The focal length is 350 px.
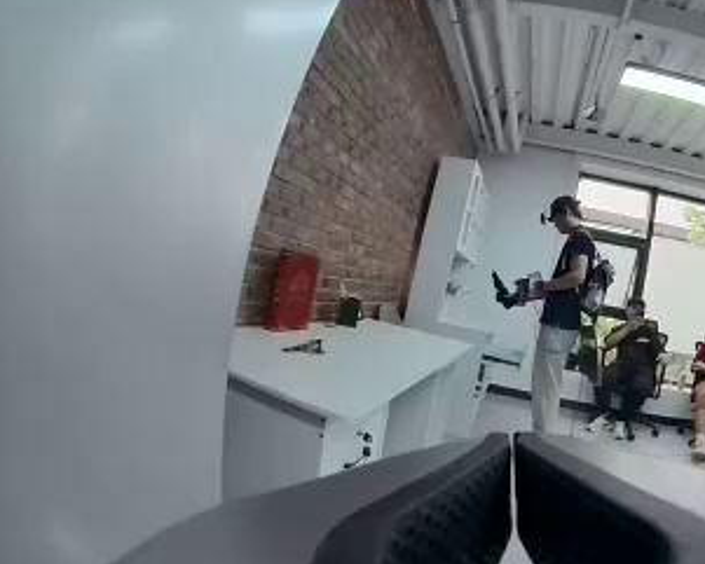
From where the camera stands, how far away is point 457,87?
7.905 feet

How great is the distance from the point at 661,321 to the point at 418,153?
9.844ft

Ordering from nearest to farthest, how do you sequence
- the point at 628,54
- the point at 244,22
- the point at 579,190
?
the point at 244,22 < the point at 628,54 < the point at 579,190

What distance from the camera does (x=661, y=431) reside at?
7.246ft

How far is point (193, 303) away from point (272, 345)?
781 millimetres

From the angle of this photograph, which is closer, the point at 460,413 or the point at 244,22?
the point at 244,22

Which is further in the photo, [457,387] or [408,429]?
[457,387]

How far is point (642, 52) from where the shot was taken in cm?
149.5

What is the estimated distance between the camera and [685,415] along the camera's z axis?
218.8 cm

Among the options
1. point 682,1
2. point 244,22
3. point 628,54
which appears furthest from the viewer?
point 628,54

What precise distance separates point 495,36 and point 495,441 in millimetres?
2536

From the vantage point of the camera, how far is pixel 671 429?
223.1cm

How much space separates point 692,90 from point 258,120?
93.64 inches

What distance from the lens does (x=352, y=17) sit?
3.989ft

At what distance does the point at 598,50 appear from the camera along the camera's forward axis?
67.54 inches

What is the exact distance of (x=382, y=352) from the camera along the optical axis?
1.24m

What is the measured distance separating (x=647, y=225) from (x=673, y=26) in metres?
2.33

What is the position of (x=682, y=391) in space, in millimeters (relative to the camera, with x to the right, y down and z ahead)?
(2903, 1123, 2206)

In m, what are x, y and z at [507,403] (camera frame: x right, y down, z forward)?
(1.323, 1.143, 2.907)

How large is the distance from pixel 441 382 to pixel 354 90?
129.4 centimetres

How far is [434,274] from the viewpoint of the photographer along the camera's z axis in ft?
7.53

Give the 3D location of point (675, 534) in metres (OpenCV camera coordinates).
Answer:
(0.053, 0.050, 0.038)

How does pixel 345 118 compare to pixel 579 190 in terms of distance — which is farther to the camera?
pixel 579 190
